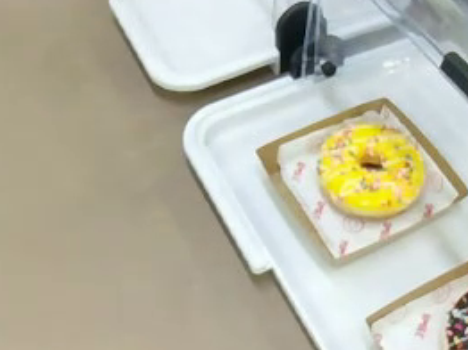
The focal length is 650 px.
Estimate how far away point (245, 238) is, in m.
0.52
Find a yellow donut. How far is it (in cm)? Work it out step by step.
Pixel: (370, 166)
Edge pixels: (318, 171), (424, 171)
Size in the image = 424 - 318 = 106 px
Physical size: about 9.1 cm
Distance = focal length * physical size / size in the image = 650 * 9.1 / 106 = 55.8 cm
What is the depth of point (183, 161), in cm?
59.5
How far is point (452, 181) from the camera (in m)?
0.55
